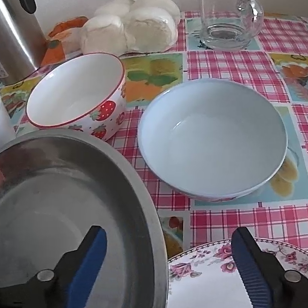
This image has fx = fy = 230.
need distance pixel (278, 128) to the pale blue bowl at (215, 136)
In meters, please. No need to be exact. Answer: 0.06 meters.
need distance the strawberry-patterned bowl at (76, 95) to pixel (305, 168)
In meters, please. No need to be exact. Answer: 0.27 meters.
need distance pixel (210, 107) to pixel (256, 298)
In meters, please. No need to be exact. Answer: 0.16 meters.
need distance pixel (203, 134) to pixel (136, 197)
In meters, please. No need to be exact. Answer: 0.09 meters.
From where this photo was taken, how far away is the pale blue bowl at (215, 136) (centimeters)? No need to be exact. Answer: 19 centimeters.
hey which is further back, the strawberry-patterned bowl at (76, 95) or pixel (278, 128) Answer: The strawberry-patterned bowl at (76, 95).
